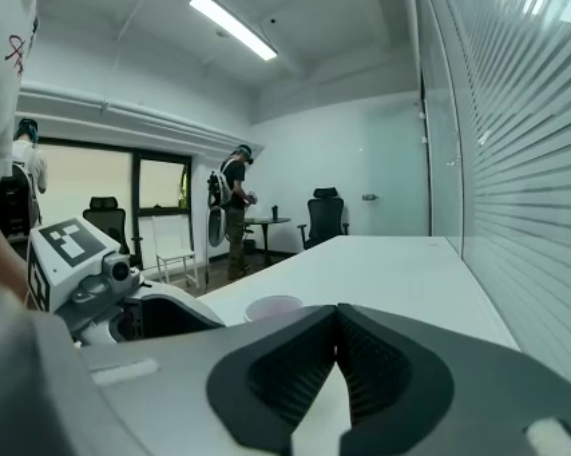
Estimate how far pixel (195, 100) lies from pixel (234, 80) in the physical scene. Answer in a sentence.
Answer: The vector from pixel (234, 80) to pixel (195, 100) has a length of 97.4 centimeters.
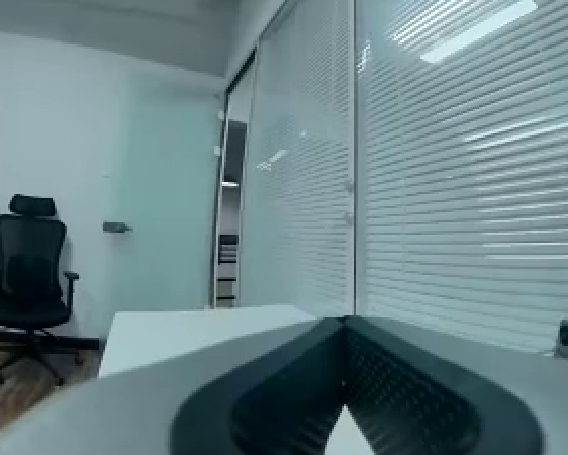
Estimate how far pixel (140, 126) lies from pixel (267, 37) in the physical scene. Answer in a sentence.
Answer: The vector from pixel (267, 37) to pixel (140, 126) has a length of 139.3 centimeters.
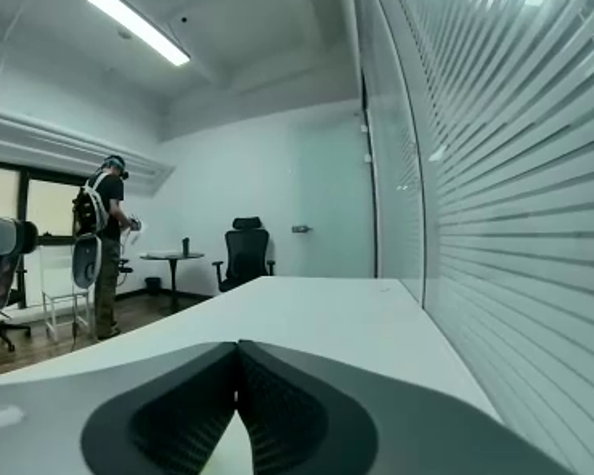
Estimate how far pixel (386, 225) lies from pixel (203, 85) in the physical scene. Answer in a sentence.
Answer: The vector from pixel (203, 85) to pixel (386, 225) has a length of 354.2 centimeters.
